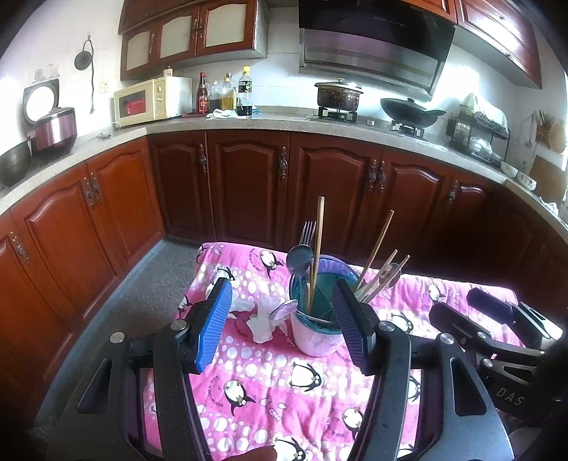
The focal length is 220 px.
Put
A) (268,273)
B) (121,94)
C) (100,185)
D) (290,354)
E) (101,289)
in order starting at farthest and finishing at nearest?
(121,94) → (101,289) → (100,185) → (268,273) → (290,354)

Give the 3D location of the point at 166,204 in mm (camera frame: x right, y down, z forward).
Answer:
(-693, -166, 1191)

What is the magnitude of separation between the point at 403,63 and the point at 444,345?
1492 millimetres

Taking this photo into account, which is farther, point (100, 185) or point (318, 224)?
point (100, 185)

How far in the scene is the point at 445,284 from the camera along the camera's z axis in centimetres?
39.1

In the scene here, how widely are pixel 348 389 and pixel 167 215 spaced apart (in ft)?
4.313

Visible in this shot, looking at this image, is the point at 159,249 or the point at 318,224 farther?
the point at 159,249

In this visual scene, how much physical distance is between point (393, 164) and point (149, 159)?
125.5 centimetres

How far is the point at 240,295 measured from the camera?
1.340ft

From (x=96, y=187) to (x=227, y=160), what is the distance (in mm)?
651

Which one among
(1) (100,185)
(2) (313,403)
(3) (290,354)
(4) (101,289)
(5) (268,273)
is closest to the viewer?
(2) (313,403)

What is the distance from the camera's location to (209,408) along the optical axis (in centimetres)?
23.3

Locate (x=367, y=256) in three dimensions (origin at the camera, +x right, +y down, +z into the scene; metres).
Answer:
(0.472, 0.135, 1.126)

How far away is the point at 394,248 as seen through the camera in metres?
1.058

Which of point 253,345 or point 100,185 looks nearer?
point 253,345

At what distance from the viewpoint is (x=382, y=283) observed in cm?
27.4

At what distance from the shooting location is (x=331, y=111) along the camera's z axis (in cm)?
101.0

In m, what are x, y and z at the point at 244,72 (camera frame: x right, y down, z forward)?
(-0.188, -0.823, 0.902)

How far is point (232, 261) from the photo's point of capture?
45.6 cm

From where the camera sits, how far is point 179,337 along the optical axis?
0.073 metres

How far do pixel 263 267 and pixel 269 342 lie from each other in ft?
0.519

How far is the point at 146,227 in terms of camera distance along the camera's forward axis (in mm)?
1132

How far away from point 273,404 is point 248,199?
36.79 inches
